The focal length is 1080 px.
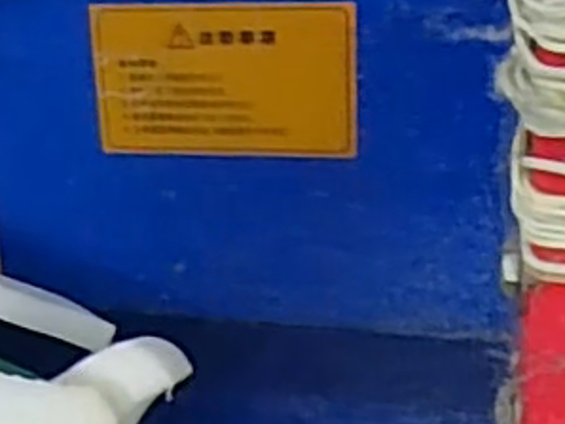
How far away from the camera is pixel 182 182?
425mm

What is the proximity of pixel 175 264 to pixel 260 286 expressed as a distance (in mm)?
35

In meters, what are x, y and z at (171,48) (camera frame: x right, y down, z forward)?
(-0.041, -0.061, 0.397)

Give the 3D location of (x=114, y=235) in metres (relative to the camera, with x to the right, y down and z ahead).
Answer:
(-0.068, 0.010, 0.433)

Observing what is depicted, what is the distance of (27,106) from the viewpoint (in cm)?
41.8

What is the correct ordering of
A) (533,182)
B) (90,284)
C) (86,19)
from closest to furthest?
(533,182), (86,19), (90,284)

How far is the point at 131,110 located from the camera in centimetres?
41.3

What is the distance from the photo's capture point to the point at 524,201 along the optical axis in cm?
20.7

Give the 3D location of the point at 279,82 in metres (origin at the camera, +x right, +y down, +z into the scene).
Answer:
(-0.001, -0.048, 0.401)

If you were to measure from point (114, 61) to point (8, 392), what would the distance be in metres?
0.141

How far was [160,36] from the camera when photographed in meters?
0.397

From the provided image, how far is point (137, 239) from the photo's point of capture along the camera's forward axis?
1.418 ft

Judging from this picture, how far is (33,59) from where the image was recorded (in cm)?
40.8

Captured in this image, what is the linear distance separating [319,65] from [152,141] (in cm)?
7.2

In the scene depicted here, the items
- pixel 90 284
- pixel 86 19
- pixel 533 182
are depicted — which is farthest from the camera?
pixel 90 284

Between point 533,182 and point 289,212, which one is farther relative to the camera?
point 289,212

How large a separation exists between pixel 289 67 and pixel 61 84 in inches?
3.50

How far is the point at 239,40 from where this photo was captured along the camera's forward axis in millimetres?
394

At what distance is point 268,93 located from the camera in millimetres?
403

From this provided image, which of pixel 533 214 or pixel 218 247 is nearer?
pixel 533 214

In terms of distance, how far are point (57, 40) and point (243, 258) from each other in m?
0.112

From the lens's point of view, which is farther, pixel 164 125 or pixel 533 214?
pixel 164 125

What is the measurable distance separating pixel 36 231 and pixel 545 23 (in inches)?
11.56
